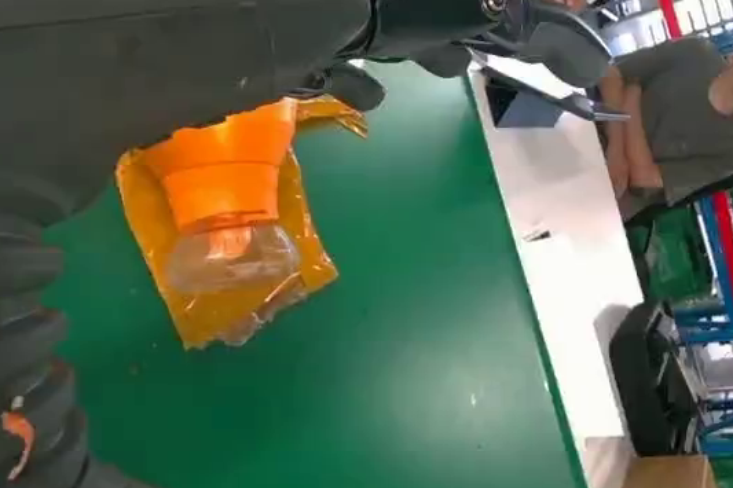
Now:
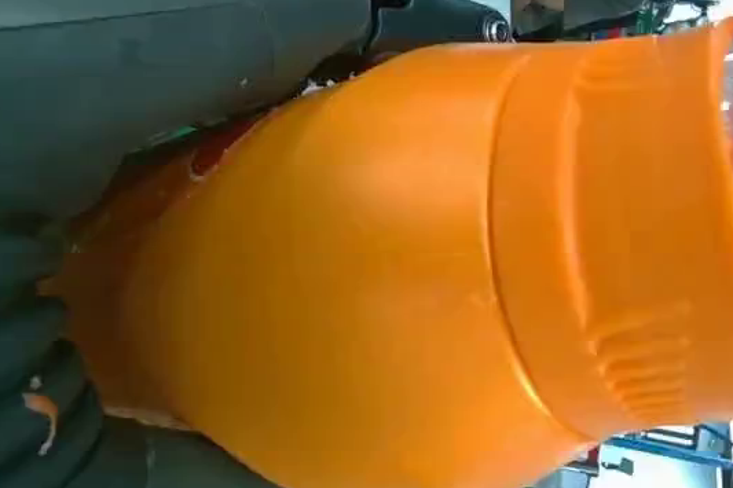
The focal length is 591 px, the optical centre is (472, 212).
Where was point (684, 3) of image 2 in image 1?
out of view
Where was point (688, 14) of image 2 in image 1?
out of view
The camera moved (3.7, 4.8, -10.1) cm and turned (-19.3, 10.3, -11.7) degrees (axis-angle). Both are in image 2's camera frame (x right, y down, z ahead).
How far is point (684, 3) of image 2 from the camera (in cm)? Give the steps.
Match in image 1: out of view, so can't triangulate
Depth ~ 356.3 cm
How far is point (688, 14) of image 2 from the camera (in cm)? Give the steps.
Match in image 1: out of view, so can't triangulate
Depth ~ 359.9 cm
